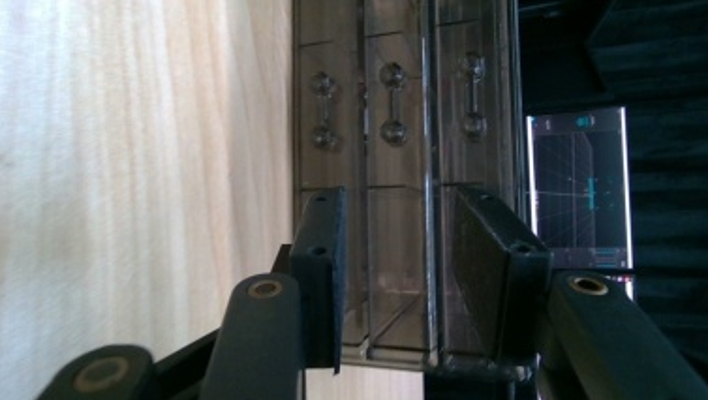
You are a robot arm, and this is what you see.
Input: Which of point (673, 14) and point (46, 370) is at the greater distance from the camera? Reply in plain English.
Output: Out of point (673, 14) and point (46, 370), the one further from the camera is point (673, 14).
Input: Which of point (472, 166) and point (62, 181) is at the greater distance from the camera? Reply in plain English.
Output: Out of point (472, 166) and point (62, 181), the one further from the camera is point (472, 166).
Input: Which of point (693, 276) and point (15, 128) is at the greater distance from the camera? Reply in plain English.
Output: Out of point (693, 276) and point (15, 128), the one further from the camera is point (693, 276).
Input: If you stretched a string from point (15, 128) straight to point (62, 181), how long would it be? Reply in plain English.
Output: As the crow flies, point (15, 128) to point (62, 181) is 0.6 inches.
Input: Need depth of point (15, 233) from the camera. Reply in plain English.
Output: Point (15, 233) appears at a camera distance of 3.5 inches.
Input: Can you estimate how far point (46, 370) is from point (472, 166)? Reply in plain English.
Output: Point (472, 166) and point (46, 370) are 6.1 inches apart.
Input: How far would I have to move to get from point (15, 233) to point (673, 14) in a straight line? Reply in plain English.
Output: The segment joining point (15, 233) and point (673, 14) has a length of 84.2 inches.
